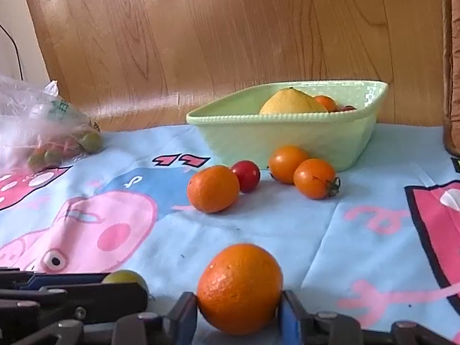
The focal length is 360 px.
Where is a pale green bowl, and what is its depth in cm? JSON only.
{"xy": [293, 137], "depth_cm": 27.2}
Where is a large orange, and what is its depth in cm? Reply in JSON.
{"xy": [240, 289], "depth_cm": 13.5}
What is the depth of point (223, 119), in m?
0.29
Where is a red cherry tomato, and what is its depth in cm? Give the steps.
Pixel: (246, 175)
Edge pixels: (241, 161), (254, 189)
Span in pixels = sqrt((254 - 241)^2 + (189 - 161)^2) = 31 px
Real span ≈ 2.4 cm
Distance = focal length * real span / span in pixels = 360 * 2.4 / 31 = 27.9 cm
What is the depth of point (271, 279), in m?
0.14
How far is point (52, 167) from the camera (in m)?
0.47
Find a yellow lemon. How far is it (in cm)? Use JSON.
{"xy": [291, 103], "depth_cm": 28.9}
